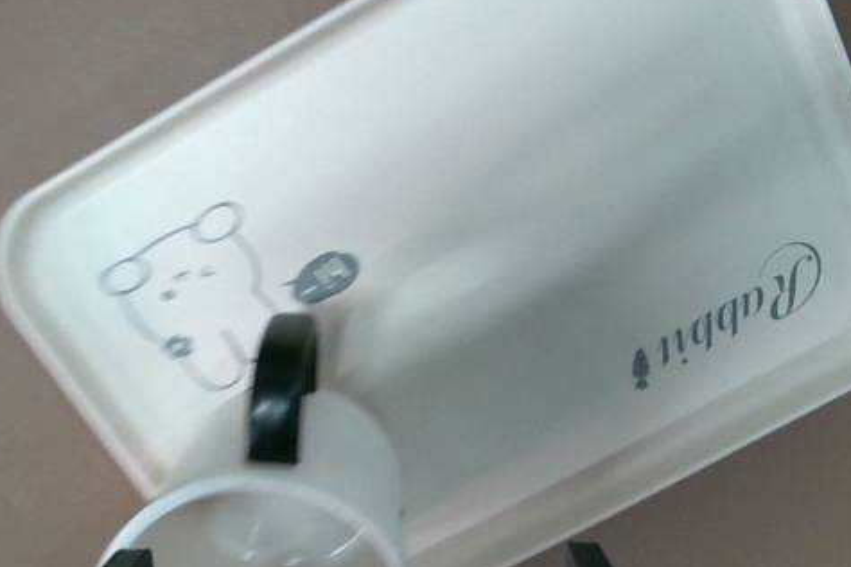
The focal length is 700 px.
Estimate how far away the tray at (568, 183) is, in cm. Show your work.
Physical size ≈ 31.2 cm
Edges: (108, 447), (846, 58)
Size in pixels = sqrt((846 - 108)^2 + (447 - 58)^2) = 834 px
Distance = focal length * physical size / size in pixels = 700 * 31.2 / 834 = 26.2 cm
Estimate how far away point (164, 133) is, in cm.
24.8
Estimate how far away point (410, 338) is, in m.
0.271
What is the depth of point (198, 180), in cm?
25.3
